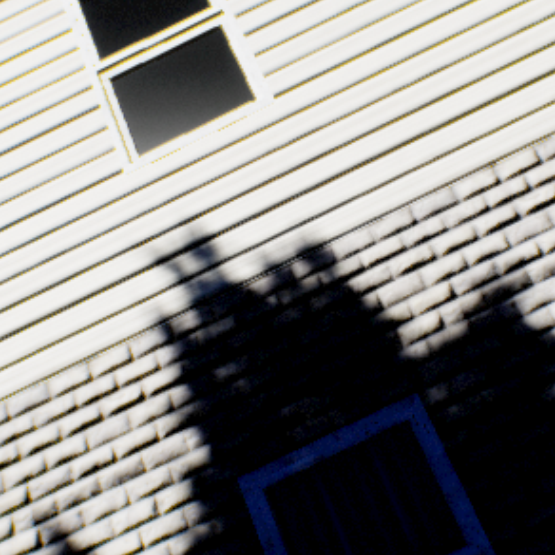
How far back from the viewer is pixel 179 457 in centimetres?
339

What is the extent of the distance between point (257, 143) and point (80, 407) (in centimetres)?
182

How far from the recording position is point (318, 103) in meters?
3.64

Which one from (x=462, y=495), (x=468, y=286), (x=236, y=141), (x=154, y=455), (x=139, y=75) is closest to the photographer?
(x=462, y=495)

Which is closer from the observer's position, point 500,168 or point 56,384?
point 500,168

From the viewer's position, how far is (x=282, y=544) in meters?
3.18

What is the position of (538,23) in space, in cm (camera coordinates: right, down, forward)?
(157, -153, 342)

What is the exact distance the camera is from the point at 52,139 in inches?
158

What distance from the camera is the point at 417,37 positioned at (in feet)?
11.8

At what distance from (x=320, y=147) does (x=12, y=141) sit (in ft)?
6.72

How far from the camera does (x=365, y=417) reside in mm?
3195

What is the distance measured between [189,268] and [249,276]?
1.22 feet

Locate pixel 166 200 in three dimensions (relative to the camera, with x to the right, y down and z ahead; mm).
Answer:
(-662, -480, 3736)

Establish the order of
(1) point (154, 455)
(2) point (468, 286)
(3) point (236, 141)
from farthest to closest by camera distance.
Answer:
(3) point (236, 141) → (1) point (154, 455) → (2) point (468, 286)

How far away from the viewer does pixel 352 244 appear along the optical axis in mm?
3414

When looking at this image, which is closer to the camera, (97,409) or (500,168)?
(500,168)

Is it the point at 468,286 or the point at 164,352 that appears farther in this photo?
the point at 164,352

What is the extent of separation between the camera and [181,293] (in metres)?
3.59

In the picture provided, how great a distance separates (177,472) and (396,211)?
184 cm

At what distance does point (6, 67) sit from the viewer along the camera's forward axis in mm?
4225

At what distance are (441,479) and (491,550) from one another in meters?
0.38

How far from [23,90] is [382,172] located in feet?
8.19

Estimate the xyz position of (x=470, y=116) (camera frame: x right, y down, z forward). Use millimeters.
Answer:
(1133, -944, 3406)
